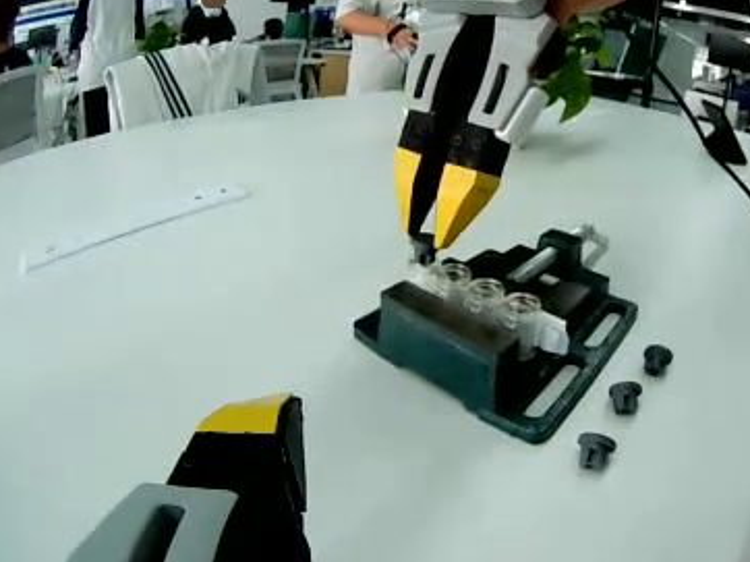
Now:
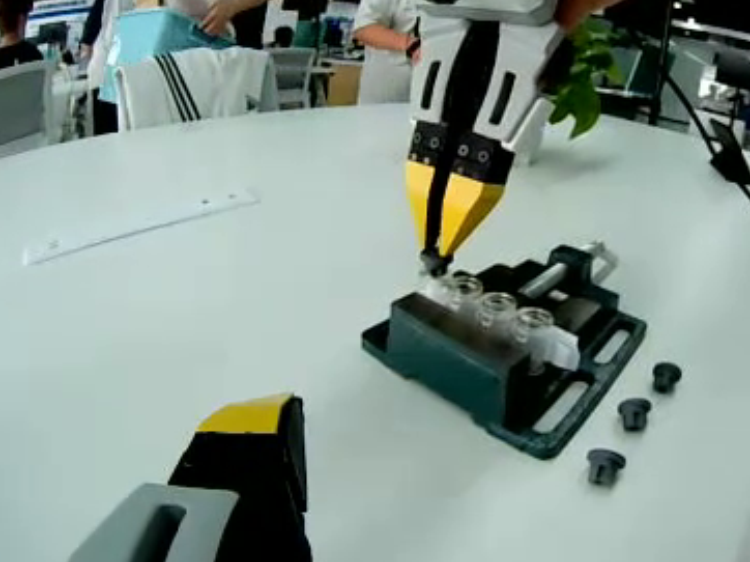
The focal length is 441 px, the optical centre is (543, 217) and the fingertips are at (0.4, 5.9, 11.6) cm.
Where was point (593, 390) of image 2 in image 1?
[584, 374]
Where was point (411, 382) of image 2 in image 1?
[402, 370]
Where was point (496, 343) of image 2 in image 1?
[485, 329]
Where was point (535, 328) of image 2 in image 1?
[523, 313]
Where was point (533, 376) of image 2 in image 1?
[523, 361]
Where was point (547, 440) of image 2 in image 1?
[539, 425]
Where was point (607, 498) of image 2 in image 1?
[600, 482]
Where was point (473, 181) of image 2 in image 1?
[467, 170]
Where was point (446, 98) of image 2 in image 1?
[438, 88]
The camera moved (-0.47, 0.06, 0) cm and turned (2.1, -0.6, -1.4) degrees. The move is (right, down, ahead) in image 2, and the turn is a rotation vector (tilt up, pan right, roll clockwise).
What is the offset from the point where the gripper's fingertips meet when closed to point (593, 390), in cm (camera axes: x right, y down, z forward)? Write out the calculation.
Same point in image 1: (584, 374)
Lens distortion: small
Corrected for the turn = (584, 374) rotated by (-2.1, 0.6, 1.4) degrees = (585, 394)
Shift in x = 585 - 593 = -8 px, too small to triangulate
Estimated depth ~ 23.7 cm
Right of the camera ~ 2.9 cm
Down from the camera ~ 9.9 cm
Offset = (right, down, depth) - fingertips = (2.9, 9.9, 23.7) - (0.4, 5.9, 11.6) = (2.5, 4.0, 12.1) cm
Between the fingers? no
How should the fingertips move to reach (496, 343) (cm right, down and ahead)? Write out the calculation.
Same point in image 1: (485, 329)
Lens distortion: small
Corrected for the turn = (485, 329) rotated by (-2.1, 0.6, 1.4) degrees = (486, 345)
Shift in x = 486 - 496 = -10 px
Pixels from centre = 486 - 543 = -57 px
Depth = (focal length * move right - pixels from centre * move ahead) / shift = (441 * (-0.47) - (-57) * 0) / (-10) = (-207.27 - 0) / (-10) = -207.27 / (-10) = 20.7 cm
Right of the camera ~ -2.3 cm
Down from the camera ~ 6.1 cm
Offset = (right, down, depth) - fingertips = (-2.3, 6.1, 20.7) - (0.4, 5.9, 11.6) = (-2.7, 0.2, 9.1) cm
Between the fingers? no
